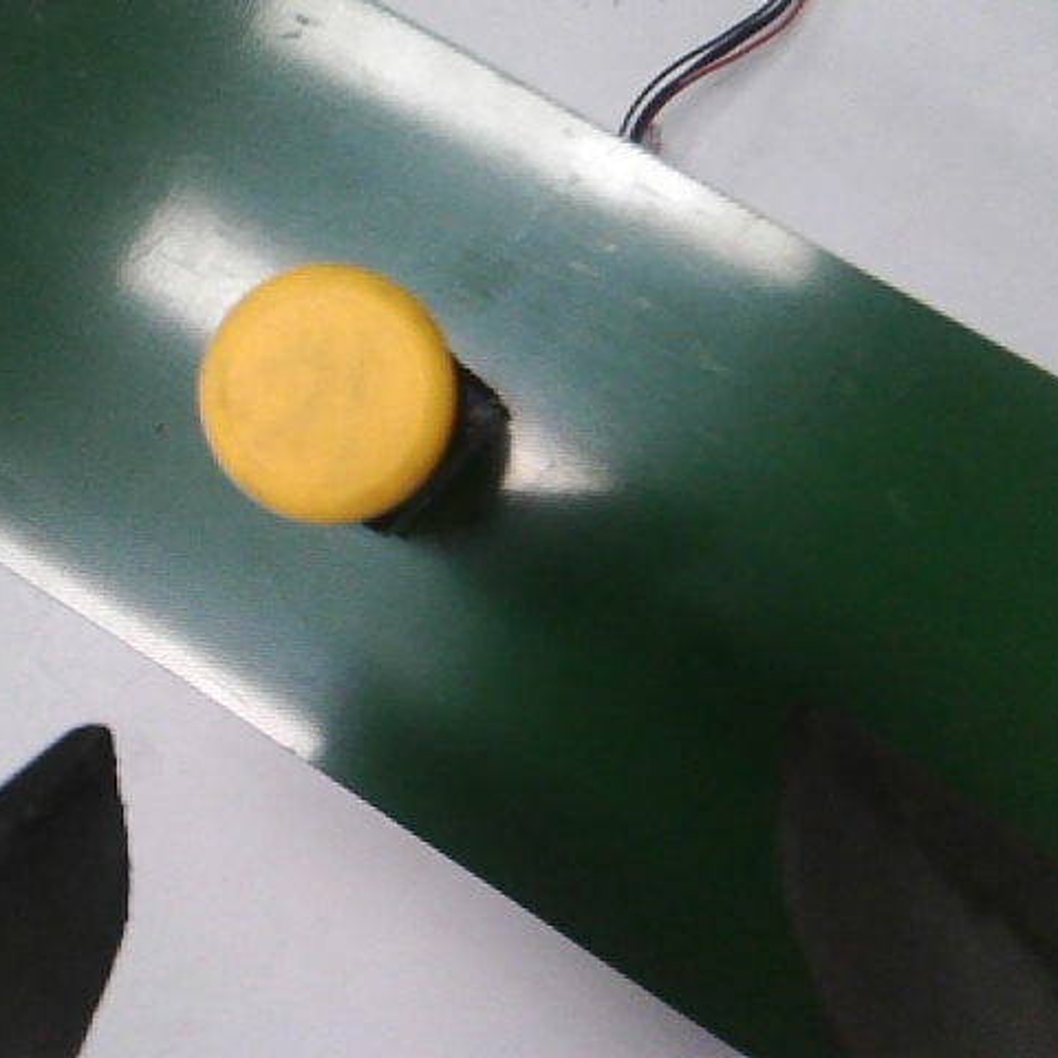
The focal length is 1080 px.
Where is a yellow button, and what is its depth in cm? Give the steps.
Position in the image: (327, 386)
Opposite edges: (258, 501), (400, 289)
Size in pixels = sqrt((400 - 258)**2 + (501 - 289)**2) = 255 px
True size ~ 3.1 cm
Depth = focal length * true size / size in pixels = 1080 * 3.1 / 255 = 13.1 cm
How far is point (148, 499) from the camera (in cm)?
23.7
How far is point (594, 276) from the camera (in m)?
0.228
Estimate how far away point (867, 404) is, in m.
0.221
